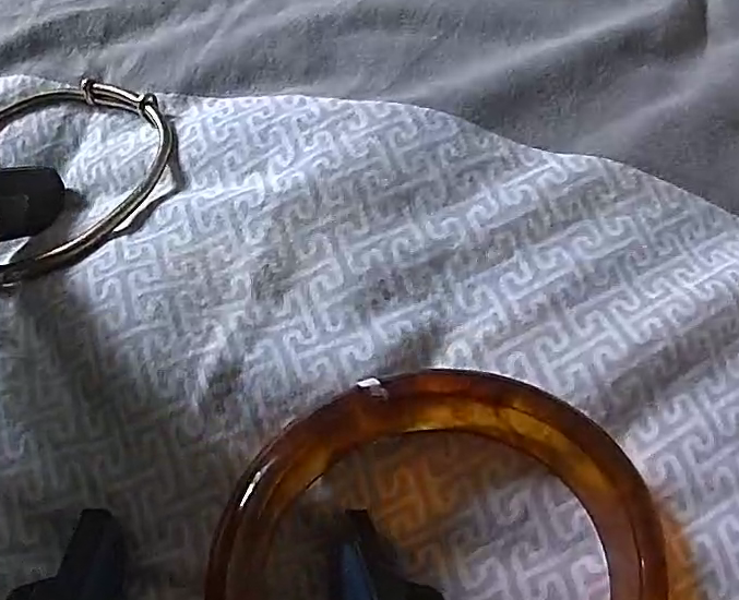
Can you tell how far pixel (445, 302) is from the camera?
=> 12.4 centimetres
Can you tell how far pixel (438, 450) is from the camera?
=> 10.9 centimetres
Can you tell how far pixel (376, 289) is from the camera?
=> 12.5 centimetres
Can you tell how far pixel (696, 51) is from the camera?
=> 18.2 centimetres
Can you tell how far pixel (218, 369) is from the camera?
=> 11.4 centimetres
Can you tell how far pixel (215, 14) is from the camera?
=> 18.6 centimetres
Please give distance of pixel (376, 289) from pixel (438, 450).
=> 3.3 centimetres
